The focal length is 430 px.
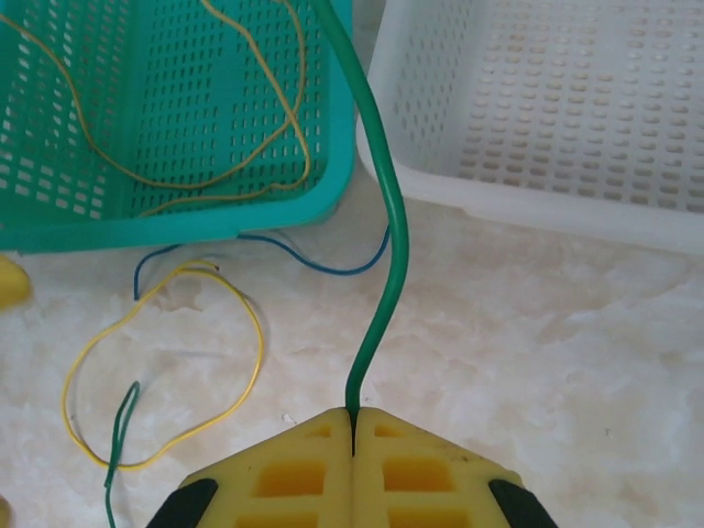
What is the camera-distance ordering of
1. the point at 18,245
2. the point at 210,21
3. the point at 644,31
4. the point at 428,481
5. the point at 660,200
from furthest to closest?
1. the point at 210,21
2. the point at 644,31
3. the point at 660,200
4. the point at 18,245
5. the point at 428,481

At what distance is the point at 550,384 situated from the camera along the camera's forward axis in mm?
268

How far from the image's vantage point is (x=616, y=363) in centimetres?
26.2

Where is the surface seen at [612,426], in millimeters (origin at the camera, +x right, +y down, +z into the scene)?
(155, 94, 255)

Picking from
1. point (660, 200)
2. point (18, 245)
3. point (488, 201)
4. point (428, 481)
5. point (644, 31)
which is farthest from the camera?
point (644, 31)

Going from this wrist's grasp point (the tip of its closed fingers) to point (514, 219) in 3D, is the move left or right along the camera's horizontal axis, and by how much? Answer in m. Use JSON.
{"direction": "right", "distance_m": 0.073}

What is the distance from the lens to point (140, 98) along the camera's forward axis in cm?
38.9

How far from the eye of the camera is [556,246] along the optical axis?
0.937 feet

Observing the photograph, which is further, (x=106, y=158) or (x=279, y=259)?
(x=106, y=158)

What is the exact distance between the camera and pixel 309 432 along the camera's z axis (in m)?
0.080

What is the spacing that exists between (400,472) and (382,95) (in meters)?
0.191

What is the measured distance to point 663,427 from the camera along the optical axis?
0.818 ft

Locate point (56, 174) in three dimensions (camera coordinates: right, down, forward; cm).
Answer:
(-22.3, -7.1, 32.3)

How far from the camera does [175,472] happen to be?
1.005 feet

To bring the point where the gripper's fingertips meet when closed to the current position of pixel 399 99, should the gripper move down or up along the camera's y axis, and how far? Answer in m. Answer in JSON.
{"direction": "up", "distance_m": 0.126}

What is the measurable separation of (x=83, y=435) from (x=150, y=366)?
0.242ft

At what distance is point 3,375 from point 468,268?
0.385m

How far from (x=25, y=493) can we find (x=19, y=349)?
0.113 meters

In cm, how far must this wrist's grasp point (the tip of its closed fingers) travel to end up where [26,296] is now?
15.6

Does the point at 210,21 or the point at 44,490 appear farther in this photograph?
the point at 210,21

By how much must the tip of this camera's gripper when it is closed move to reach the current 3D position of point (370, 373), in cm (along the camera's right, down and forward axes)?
(1.1, 3.5, 20.0)

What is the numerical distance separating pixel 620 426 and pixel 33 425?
1.386 ft

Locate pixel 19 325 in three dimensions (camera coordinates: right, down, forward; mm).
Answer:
(-284, 48, 365)

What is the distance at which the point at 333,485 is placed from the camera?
63 mm

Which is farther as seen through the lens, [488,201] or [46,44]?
[46,44]

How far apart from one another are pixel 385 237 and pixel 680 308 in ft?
0.621

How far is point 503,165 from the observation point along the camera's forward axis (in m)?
0.300
